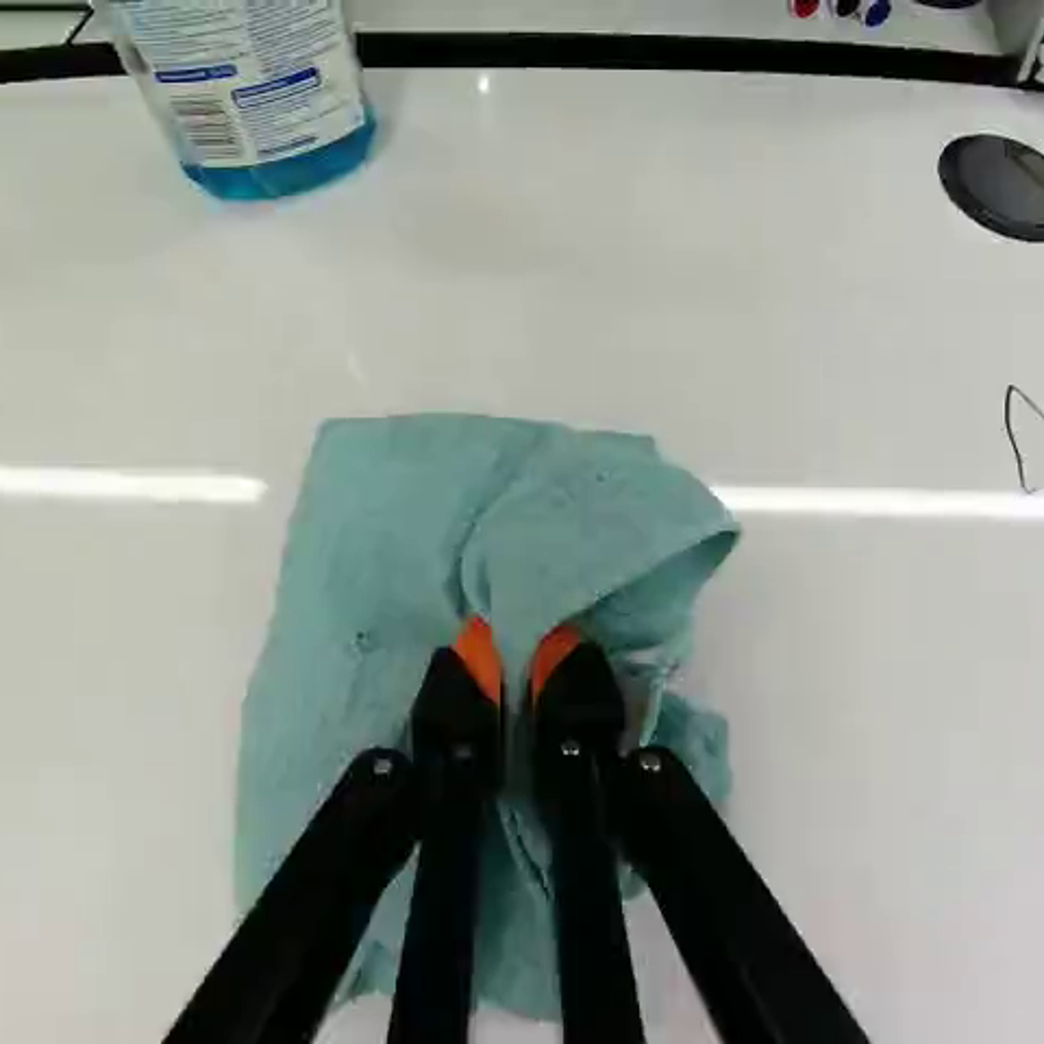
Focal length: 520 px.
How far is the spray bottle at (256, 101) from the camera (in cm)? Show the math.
Physical size ~ 10.5 cm
Edge pixels: (148, 101), (366, 101)
Size in the image = 366 - 148 = 218 px
Depth = focal length * physical size / size in the image = 520 * 10.5 / 218 = 25.0 cm
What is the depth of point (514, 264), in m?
0.286
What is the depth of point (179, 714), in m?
0.211
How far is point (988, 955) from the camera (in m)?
0.186
